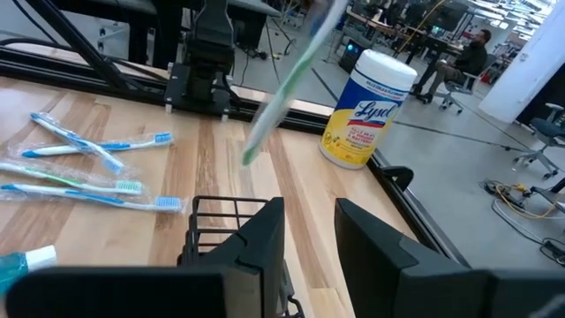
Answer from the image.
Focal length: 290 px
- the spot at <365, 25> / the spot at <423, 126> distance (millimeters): 2093
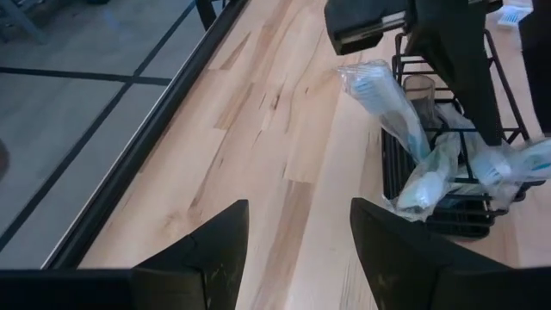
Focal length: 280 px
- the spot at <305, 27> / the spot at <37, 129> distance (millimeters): 2265
